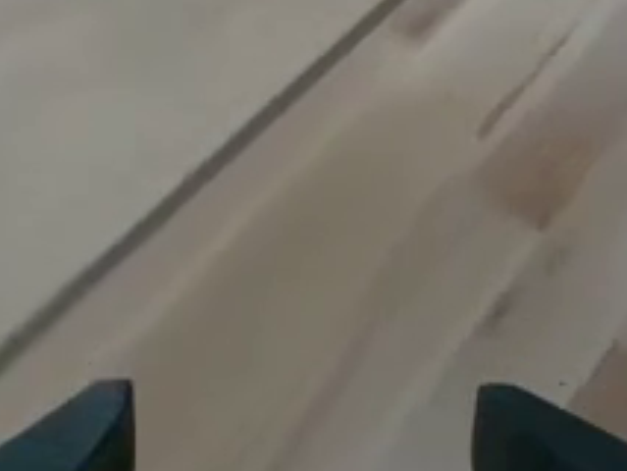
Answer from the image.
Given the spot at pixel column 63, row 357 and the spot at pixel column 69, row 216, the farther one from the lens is the spot at pixel column 63, row 357.
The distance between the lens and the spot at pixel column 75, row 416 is 92 millimetres.
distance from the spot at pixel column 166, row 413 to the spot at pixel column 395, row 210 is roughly 125 millimetres
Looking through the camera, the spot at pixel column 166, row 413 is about 318 millimetres away.
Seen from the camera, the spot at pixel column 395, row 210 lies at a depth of 383 millimetres.
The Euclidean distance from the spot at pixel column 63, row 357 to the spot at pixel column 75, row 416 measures 237 millimetres.
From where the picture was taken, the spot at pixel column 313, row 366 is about 340 millimetres away.
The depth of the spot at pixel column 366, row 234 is 374 millimetres.
